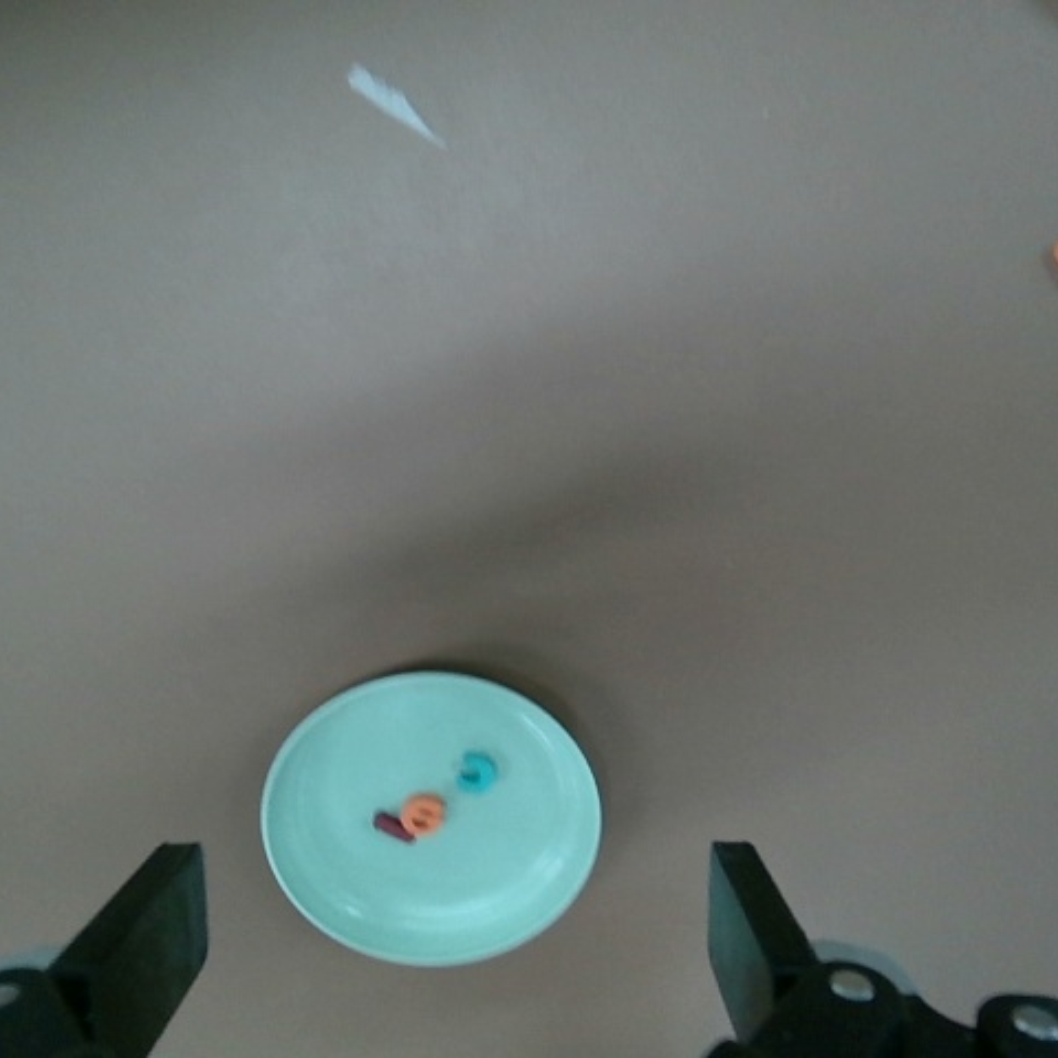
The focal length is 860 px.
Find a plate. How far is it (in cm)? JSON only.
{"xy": [450, 898], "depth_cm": 53.4}
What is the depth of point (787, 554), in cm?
48.7
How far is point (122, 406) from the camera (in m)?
0.44
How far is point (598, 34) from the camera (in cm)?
40.5
